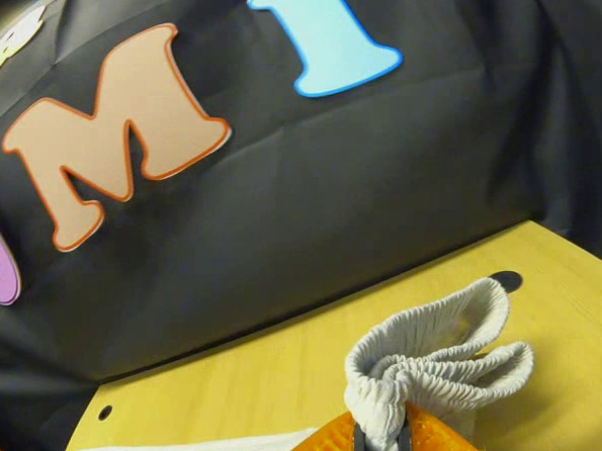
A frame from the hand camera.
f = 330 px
Distance from the spot at 577,149 to the spot at 487,58? Answer in millimeters. Just the number. 238
Distance from the spot at 586,133 to the spot at 256,235? Answer in millimeters. Just the number. 574
Distance from the spot at 417,387 to the spot at 400,176? Answer in millimeters. Just the number. 367
